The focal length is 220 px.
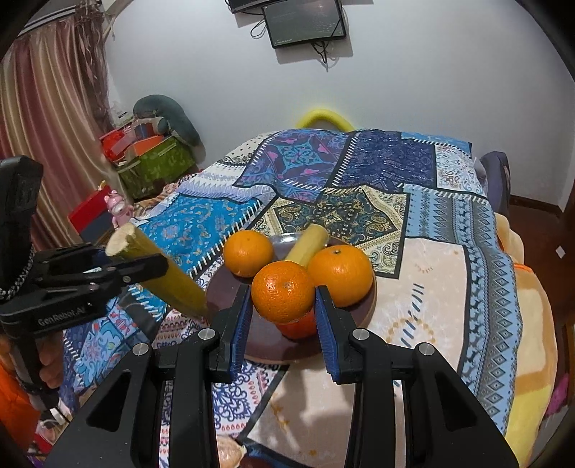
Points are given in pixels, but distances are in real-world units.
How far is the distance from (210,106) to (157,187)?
664 mm

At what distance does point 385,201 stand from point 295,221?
15.5 centimetres

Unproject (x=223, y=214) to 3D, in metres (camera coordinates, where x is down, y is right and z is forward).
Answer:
(-0.045, -0.107, 0.401)

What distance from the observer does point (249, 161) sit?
1.612 feet

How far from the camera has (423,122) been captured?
2.991ft

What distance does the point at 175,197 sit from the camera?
491mm

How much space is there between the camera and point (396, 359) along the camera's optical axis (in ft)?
0.203

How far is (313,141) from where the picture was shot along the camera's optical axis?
50.9cm

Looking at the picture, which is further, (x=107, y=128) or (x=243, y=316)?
(x=107, y=128)

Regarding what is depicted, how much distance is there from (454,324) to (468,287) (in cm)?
5.1

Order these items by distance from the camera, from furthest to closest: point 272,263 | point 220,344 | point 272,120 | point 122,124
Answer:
point 122,124 → point 272,120 → point 272,263 → point 220,344

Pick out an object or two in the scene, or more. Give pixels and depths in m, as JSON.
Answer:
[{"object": "plate", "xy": [223, 292], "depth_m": 0.261}, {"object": "tomato", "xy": [296, 328], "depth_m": 0.179}]

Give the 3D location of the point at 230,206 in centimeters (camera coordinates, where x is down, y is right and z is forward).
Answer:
(-6.2, -9.6, 41.4)

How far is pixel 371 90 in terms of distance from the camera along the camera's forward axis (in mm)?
914

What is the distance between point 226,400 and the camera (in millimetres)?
168

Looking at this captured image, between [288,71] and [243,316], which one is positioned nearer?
[243,316]

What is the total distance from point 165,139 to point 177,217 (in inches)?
50.31

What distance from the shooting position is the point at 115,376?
1.78 inches
